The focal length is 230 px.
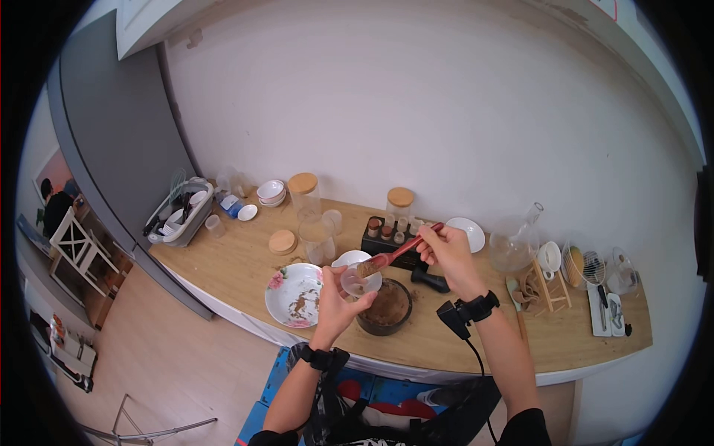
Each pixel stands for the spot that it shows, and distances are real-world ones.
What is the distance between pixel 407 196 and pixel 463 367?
21.61 inches

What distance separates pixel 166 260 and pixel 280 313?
57.5 cm

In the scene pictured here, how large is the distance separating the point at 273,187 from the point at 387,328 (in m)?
0.660

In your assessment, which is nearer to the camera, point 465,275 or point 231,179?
point 465,275

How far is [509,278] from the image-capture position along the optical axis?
24.80 inches

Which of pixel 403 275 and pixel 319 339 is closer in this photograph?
pixel 319 339

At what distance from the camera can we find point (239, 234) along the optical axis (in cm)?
76.2

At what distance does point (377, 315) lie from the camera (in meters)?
0.504

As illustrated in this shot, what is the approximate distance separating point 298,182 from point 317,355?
53.2cm

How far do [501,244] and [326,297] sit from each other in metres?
0.576

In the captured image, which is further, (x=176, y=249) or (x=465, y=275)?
(x=176, y=249)

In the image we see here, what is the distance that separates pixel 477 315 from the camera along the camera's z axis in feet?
0.929

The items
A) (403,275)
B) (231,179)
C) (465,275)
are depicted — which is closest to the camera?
(465,275)

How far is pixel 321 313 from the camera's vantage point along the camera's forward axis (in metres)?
0.366

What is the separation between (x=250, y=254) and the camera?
701 mm

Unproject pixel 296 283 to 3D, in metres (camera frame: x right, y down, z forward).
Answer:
(-0.200, 0.171, 0.633)

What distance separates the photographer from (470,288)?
292mm

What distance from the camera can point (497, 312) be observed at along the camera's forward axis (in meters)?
0.274

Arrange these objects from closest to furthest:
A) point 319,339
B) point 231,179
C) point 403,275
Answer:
point 319,339, point 403,275, point 231,179

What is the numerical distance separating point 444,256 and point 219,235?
803 millimetres

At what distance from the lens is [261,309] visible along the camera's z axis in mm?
572

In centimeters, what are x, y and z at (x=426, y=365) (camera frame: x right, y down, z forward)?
(15.9, 36.5, 49.8)

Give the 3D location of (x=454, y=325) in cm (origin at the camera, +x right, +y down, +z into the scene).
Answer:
(14.7, 16.5, 32.7)
